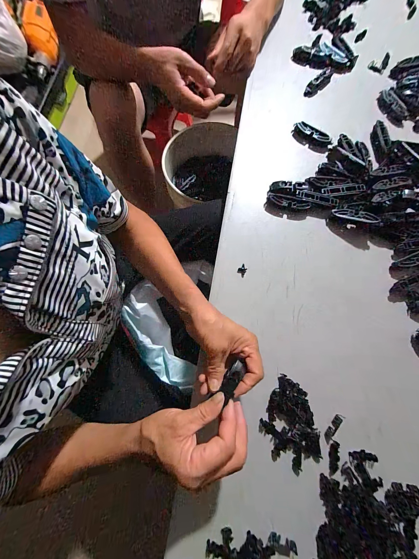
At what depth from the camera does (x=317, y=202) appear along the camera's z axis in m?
0.39

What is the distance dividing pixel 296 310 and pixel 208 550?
0.33 m

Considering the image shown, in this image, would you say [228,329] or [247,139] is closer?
[228,329]

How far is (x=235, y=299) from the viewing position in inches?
14.46

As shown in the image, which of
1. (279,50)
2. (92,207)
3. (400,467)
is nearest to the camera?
(92,207)

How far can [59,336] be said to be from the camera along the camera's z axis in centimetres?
22.1

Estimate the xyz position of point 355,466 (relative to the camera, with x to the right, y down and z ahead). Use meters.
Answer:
(0.199, 0.255, 0.301)

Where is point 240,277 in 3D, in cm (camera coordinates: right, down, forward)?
(5.1, -0.3, 36.9)

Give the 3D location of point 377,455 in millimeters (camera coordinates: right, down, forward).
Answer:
(236, 246, 310)

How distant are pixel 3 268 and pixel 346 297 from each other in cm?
43.5

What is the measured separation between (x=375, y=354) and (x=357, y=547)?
0.787 ft

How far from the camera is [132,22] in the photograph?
2.296 ft

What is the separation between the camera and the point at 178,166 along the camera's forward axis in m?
0.78

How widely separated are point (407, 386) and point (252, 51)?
658mm

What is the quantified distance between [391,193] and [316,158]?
5.71 inches

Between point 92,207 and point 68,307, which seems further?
point 92,207

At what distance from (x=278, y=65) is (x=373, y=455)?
2.431 ft

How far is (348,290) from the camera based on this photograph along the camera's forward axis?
0.37 m

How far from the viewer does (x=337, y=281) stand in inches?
14.77

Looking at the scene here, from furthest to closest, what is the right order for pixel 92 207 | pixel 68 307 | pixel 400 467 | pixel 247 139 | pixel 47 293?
pixel 247 139
pixel 400 467
pixel 92 207
pixel 68 307
pixel 47 293

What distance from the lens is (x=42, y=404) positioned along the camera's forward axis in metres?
0.21

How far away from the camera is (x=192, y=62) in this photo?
377mm
